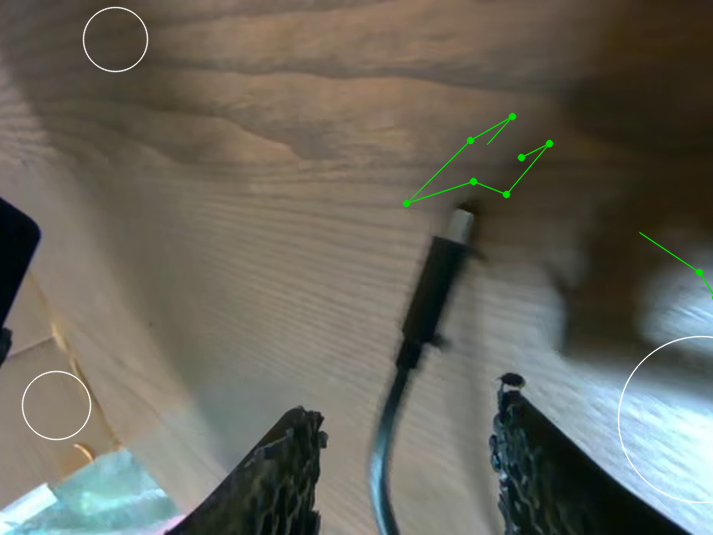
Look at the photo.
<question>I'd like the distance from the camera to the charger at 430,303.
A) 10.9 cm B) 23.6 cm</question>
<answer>A</answer>
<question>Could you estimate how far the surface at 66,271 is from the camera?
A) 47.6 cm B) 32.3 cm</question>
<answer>A</answer>
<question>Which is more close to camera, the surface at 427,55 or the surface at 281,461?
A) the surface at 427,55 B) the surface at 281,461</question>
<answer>B</answer>
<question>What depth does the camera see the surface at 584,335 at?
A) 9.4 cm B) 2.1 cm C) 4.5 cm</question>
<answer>A</answer>
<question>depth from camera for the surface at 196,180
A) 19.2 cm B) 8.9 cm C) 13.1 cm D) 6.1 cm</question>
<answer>A</answer>
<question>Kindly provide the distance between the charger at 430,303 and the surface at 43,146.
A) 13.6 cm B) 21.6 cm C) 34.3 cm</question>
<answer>C</answer>
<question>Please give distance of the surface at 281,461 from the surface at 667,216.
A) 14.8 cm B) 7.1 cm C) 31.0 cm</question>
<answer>B</answer>
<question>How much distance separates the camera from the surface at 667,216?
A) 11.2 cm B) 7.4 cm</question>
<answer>B</answer>
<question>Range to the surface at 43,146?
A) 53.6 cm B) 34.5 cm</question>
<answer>B</answer>
